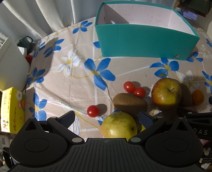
Checking: how far is the spot at (92, 95) from my camera right now? Report lengths in inches.
Answer: 9.5
Tell me if the yellow pear at pixel (118, 125) is nearer to the camera than 3.6in. Return a boolean.
Answer: False
What is the distance between the camera and the spot at (153, 34)? Report lengths in inches.
Answer: 7.3
